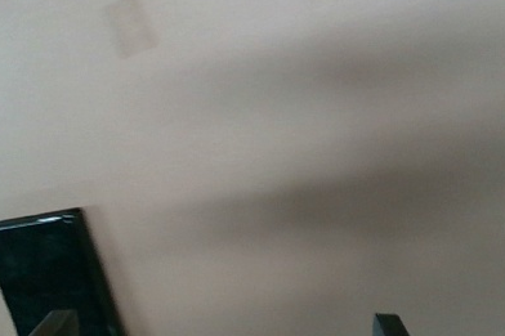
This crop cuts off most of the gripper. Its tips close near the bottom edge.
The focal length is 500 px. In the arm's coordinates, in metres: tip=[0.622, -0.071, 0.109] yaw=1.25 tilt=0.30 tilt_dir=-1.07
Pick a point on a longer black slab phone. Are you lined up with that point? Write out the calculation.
Longer black slab phone: pixel (43, 255)
Where the gripper would land: (282, 186)
Error right in the image ≈ -0.146 m
Error up in the image ≈ -0.051 m
Image right, in the arm's axes = (cos(yaw), sin(yaw)) = (cos(1.25), sin(1.25)) = (0.315, 0.949)
Image up, in the arm's axes = (-sin(yaw), cos(yaw)) = (-0.949, 0.315)
Move = error right · image right + error up · image up = -0.146 · (0.315, 0.949) + (-0.051) · (-0.949, 0.315) = (0.002, -0.155) m
Target = tip + move = (0.622, -0.071) + (0.002, -0.155) = (0.624, -0.226) m
Distance to move = √(0.002² + (-0.155)²) = 0.155 m
Lined up (within 0.02 m)? 0.155 ≥ 0.02, so no
